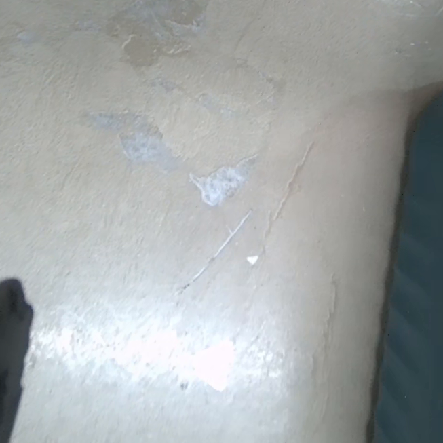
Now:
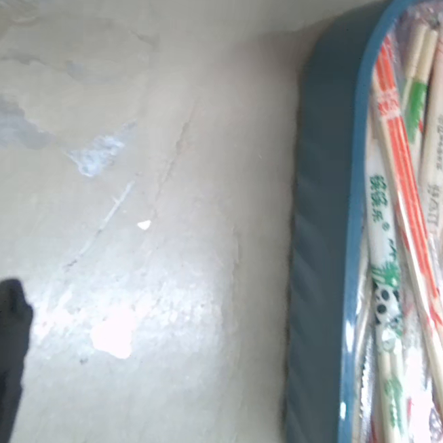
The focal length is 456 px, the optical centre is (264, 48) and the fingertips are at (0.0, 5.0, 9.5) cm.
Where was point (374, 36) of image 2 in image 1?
out of view
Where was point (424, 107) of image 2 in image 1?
out of view
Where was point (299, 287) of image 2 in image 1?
[396, 347]
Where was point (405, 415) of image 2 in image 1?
out of view
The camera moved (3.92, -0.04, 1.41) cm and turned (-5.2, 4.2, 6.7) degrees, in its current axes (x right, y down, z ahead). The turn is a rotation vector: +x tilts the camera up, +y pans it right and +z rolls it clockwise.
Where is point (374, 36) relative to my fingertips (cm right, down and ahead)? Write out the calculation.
Same point in image 1: out of view, so can't triangulate
Depth by eye ≈ 15.6 cm
Right of the camera = (x - centre x) · depth / focal length = (374 - 264) · 15.6 / 456 = 3.8 cm
Down from the camera = (y - centre y) · depth / focal length = (36 - 48) · 15.6 / 456 = -0.4 cm
Offset = (right, down, depth) - fingertips = (3.8, -0.4, 15.6) - (0.0, 5.0, 9.5) = (3.8, -5.4, 6.1) cm
Between the fingers? no
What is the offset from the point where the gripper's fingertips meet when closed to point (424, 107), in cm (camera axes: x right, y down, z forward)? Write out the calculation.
Same point in image 1: out of view, so can't triangulate
Depth by eye ≈ 22.5 cm
Right of the camera = (x - centre x) · depth / focal length = (424 - 264) · 22.5 / 456 = 7.9 cm
Down from the camera = (y - centre y) · depth / focal length = (107 - 48) · 22.5 / 456 = 2.9 cm
Offset = (right, down, depth) - fingertips = (7.9, 2.9, 22.5) - (0.0, 5.0, 9.5) = (7.9, -2.1, 13.0) cm
Between the fingers? no
